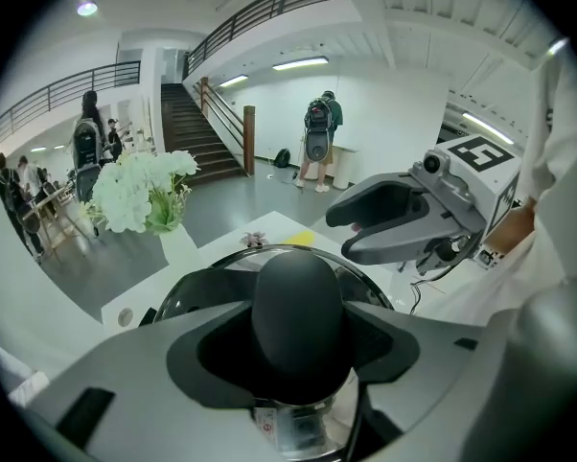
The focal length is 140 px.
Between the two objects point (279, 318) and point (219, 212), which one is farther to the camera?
point (219, 212)

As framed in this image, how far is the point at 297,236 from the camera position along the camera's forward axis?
20.22 inches

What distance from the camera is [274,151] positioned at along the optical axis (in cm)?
361.7

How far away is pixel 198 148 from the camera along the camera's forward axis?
2391 mm

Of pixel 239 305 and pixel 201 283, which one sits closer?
pixel 239 305

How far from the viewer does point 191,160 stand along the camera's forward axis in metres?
0.196

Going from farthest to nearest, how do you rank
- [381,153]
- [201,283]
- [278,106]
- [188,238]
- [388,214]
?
[278,106], [381,153], [188,238], [388,214], [201,283]

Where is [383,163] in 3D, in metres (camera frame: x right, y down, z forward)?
(1.744, -1.253, 2.218)

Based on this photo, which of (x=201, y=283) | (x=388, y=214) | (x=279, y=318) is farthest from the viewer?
(x=388, y=214)

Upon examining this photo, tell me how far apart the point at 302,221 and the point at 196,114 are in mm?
3995

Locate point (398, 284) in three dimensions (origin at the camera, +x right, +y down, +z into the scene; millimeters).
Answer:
(1199, 590, 1300)

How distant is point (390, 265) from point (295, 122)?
11.261 feet

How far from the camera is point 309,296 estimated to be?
0.323 feet

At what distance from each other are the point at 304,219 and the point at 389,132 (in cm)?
224.3

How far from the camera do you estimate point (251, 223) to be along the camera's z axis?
636 millimetres

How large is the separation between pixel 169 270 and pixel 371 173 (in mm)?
3106

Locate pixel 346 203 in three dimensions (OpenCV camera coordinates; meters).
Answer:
(0.057, -0.027, 0.136)

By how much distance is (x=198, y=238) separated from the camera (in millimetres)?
1341

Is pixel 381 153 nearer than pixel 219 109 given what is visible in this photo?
Yes

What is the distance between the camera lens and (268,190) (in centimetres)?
224.0

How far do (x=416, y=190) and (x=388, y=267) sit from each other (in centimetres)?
179.4

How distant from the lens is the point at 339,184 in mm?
2531

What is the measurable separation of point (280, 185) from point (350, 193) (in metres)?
2.416
